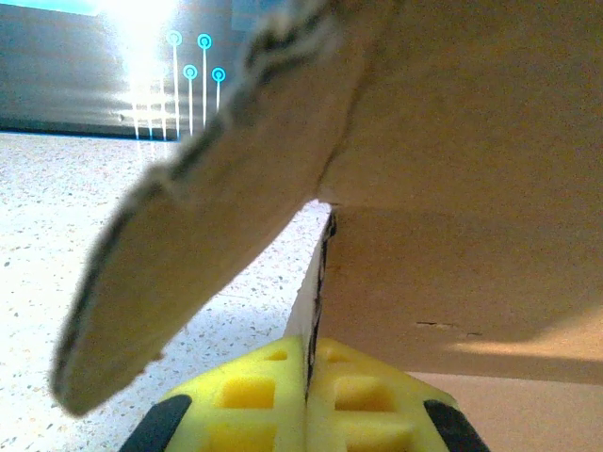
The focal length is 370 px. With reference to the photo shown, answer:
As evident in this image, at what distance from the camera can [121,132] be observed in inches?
19.89

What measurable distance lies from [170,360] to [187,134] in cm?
37.1

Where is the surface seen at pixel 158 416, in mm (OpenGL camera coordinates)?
(-23, -31, -58)

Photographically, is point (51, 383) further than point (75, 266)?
No

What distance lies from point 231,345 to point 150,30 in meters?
0.40

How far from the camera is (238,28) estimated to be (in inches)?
18.24

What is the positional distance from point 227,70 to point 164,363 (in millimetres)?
392

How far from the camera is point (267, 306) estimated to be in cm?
28.2

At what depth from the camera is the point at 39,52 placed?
0.44m

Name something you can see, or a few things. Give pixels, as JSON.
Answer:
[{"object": "box wall", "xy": [452, 141]}]

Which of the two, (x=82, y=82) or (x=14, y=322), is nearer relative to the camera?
(x=14, y=322)

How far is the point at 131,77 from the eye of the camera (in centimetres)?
47.0

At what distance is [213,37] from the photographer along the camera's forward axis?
463 mm

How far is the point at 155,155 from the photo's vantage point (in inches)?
17.98

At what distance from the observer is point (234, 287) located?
29.3 cm

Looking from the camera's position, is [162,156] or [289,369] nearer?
[289,369]

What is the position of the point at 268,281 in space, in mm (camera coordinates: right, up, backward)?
(-27, -46, -305)

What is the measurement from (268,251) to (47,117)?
375 millimetres
